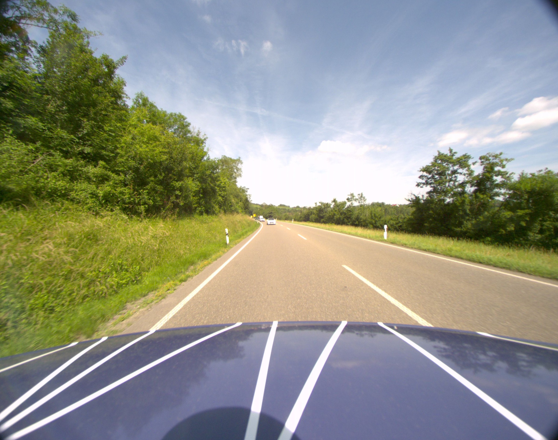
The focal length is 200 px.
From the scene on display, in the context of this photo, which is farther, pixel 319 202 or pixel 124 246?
pixel 319 202

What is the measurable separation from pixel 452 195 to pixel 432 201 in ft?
7.39

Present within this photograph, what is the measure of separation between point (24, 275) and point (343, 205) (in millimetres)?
56814

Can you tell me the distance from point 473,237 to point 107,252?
32199 millimetres

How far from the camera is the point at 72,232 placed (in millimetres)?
5626

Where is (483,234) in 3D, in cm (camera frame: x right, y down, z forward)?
(2251, 164, 2294)

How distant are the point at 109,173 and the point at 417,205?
35.7 meters

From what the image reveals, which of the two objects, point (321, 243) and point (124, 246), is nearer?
point (124, 246)

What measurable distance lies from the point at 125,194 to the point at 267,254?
7.17 metres

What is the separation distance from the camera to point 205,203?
20969 mm

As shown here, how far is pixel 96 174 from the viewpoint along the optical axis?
27.2ft

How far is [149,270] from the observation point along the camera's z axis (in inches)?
276

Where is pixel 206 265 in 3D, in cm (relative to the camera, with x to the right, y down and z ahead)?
(-260, 162, 719)

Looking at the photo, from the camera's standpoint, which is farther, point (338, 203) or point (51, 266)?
point (338, 203)

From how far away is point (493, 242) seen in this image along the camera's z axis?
21.5 meters

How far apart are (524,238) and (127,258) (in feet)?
101

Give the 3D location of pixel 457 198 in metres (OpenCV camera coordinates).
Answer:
(21.15, -2.59, 24.64)

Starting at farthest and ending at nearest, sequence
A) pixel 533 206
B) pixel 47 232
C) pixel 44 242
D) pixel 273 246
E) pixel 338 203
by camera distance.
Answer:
pixel 338 203, pixel 533 206, pixel 273 246, pixel 47 232, pixel 44 242

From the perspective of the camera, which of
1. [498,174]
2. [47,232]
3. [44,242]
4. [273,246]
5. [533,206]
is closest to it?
[44,242]

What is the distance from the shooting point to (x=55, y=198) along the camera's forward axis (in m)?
6.64

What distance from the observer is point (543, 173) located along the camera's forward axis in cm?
2058

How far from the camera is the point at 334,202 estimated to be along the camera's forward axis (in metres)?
64.8

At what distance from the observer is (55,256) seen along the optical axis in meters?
4.36
